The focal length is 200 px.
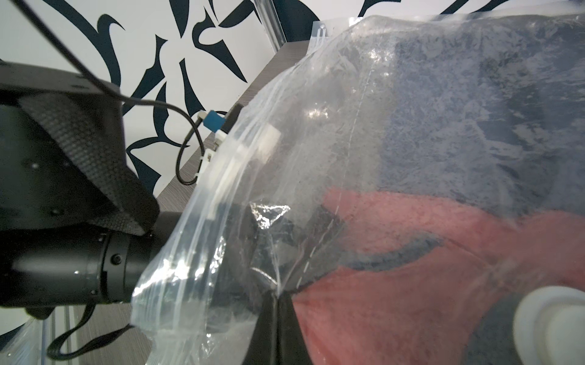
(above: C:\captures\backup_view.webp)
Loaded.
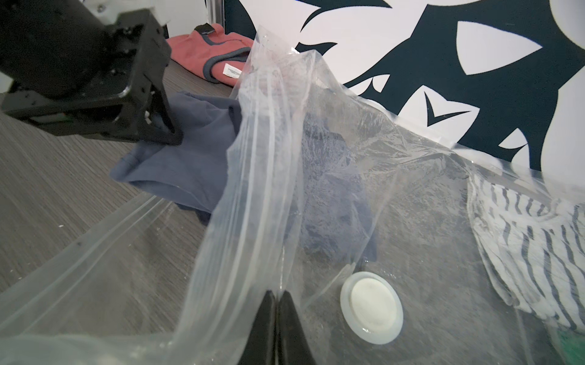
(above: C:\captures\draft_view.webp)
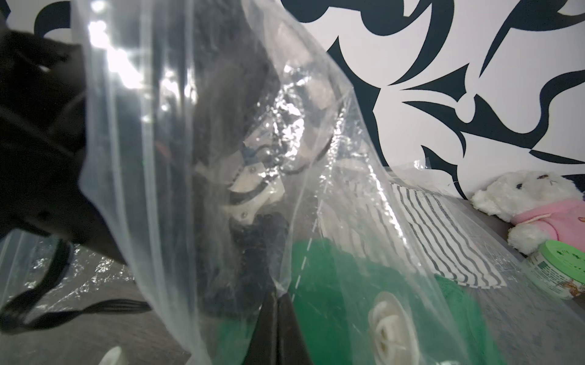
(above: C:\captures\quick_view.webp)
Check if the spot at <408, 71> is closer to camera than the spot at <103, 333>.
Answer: No
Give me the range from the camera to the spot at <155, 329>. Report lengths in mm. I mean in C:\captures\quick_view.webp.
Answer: 212mm
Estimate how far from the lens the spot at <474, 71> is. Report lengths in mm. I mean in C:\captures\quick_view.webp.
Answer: 389mm
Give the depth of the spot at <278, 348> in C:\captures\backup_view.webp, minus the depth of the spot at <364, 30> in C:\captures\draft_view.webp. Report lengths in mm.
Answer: -335mm
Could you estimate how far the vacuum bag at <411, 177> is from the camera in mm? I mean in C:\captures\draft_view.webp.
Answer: 315mm
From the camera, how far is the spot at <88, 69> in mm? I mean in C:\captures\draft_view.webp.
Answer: 106mm
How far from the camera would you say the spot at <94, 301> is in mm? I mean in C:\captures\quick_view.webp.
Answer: 225mm
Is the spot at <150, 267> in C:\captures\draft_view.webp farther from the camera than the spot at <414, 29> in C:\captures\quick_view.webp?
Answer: No
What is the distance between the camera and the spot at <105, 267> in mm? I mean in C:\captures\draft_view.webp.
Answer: 180mm
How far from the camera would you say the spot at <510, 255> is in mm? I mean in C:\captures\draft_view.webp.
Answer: 239mm
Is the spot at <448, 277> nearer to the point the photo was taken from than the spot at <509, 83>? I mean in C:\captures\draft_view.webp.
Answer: Yes
